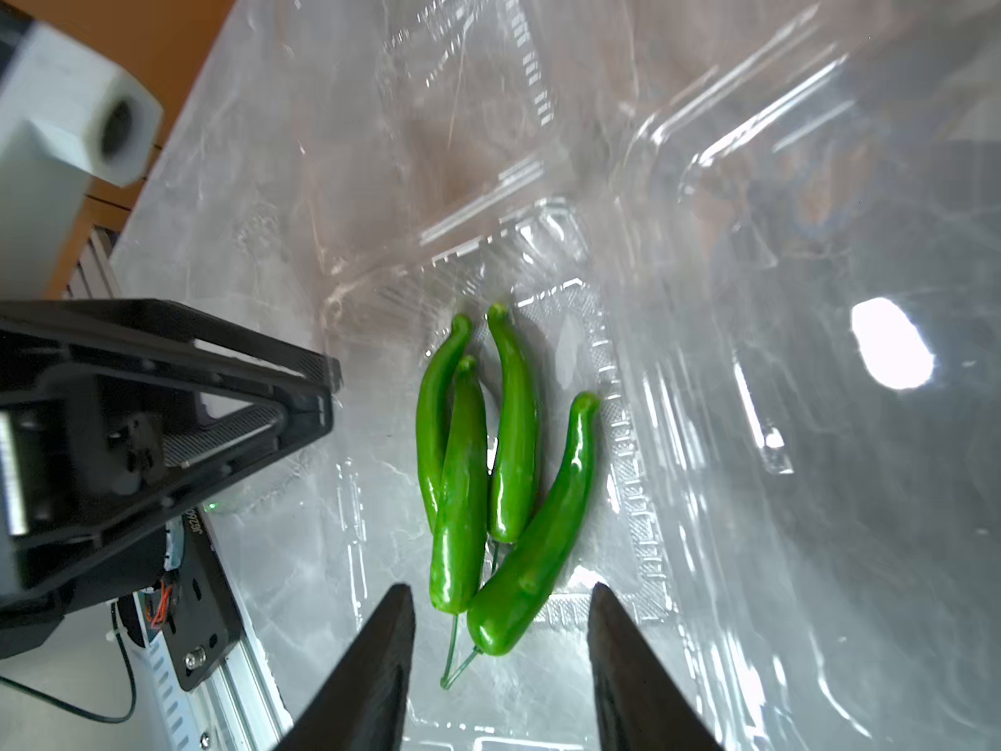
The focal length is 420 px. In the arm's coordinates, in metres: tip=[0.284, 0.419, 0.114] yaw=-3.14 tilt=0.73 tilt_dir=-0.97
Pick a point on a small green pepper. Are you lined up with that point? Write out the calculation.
Small green pepper: at (517, 590)
Where the gripper would land, going straight down: (603, 520)
Gap right in the picture ≈ -0.028 m
Gap up in the picture ≈ -0.023 m
Picture right, in the arm's axes = (cos(yaw), sin(yaw)) = (cos(-3.14), sin(-3.14)) = (-1.000, -0.002)
Picture up, in the arm's axes = (-sin(yaw), cos(yaw)) = (0.002, -1.000)
Move = gap right * picture right + gap up * picture up = -0.028 * (-1.000, -0.002) + (-0.023) * (0.002, -1.000) = (0.028, 0.023) m
Goal = tip + move = (0.284, 0.419) + (0.028, 0.023) = (0.312, 0.442) m
Distance to move = sqrt(0.028^2 + 0.023^2) = 0.036 m
Lined up (within 0.02 m)? 0.036 >= 0.02, so no
